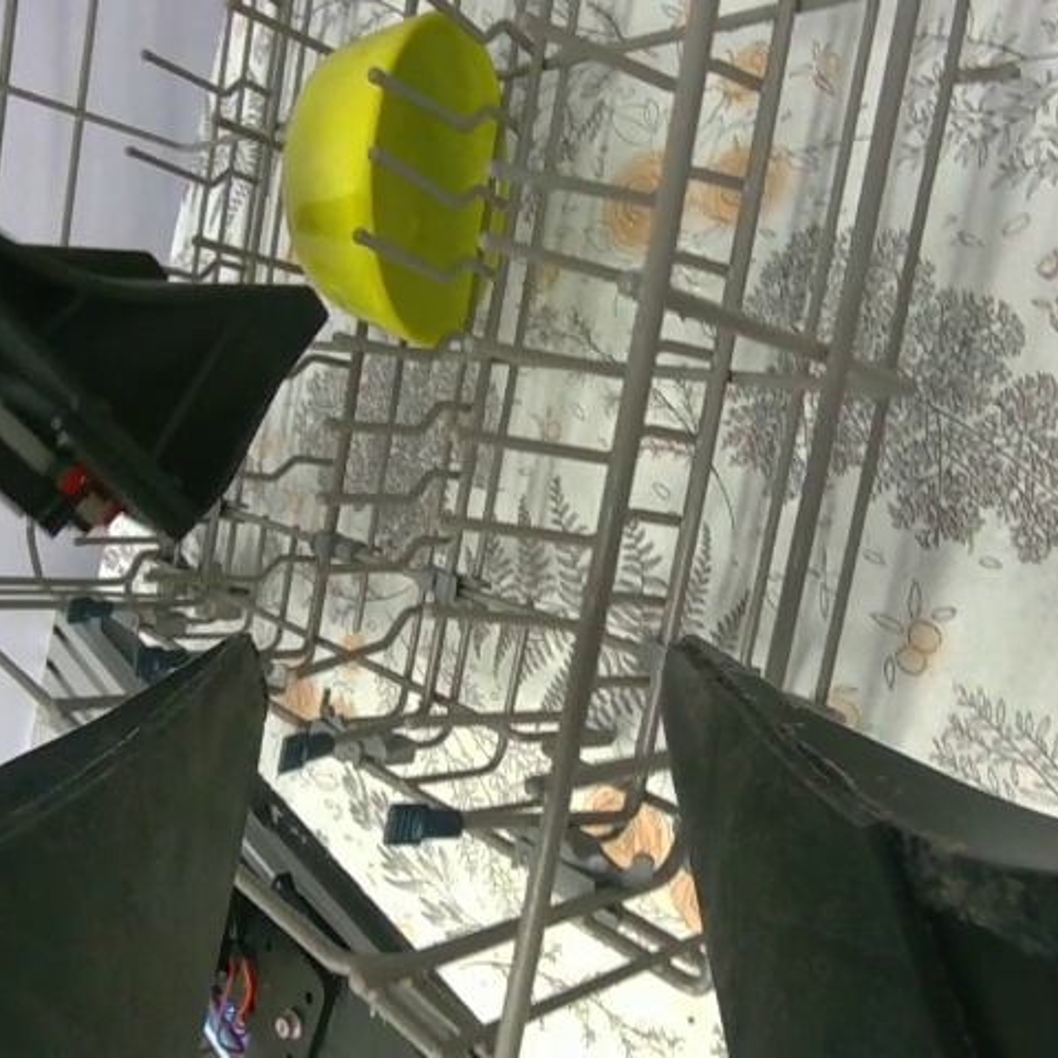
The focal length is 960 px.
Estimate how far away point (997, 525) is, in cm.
26.8
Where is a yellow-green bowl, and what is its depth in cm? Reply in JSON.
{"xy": [342, 192], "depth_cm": 30.5}
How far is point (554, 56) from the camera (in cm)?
39.2
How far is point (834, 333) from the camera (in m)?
0.303
